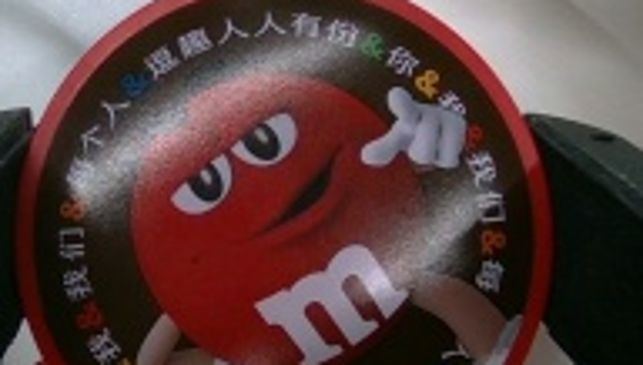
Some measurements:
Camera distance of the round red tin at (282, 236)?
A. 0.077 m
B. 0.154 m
A.
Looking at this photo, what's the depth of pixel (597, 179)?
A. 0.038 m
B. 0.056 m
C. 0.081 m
C.
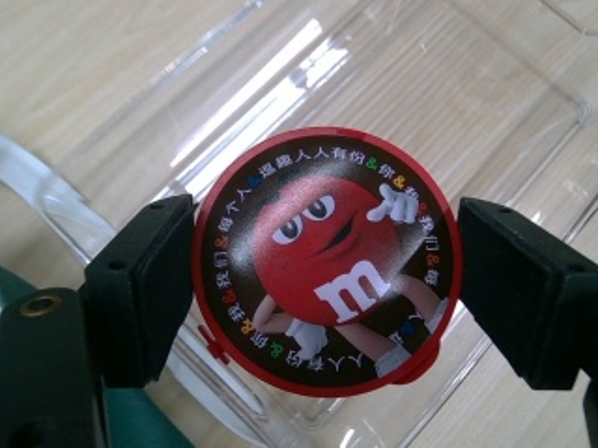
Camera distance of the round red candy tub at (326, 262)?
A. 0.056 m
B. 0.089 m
B.
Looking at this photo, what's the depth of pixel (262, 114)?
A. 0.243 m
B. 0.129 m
A.
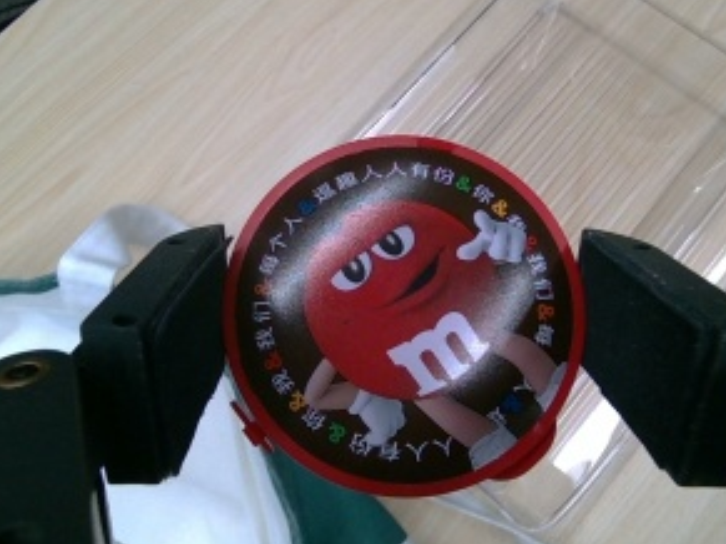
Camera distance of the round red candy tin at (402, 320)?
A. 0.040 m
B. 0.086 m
B.
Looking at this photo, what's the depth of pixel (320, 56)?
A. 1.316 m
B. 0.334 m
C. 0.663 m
B.
